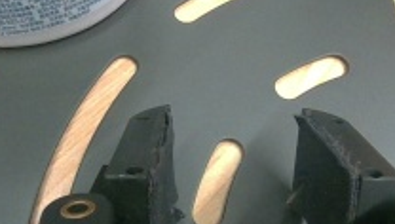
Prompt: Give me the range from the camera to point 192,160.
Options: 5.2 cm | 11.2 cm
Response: 11.2 cm

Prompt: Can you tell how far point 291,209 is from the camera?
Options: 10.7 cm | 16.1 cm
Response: 10.7 cm

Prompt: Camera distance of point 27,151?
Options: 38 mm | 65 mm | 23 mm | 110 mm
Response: 110 mm

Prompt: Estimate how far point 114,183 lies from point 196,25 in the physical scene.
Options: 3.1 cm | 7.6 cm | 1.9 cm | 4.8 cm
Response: 7.6 cm

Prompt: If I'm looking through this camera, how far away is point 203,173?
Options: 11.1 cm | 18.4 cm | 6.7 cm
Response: 11.1 cm

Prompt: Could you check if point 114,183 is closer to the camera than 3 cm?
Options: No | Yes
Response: No

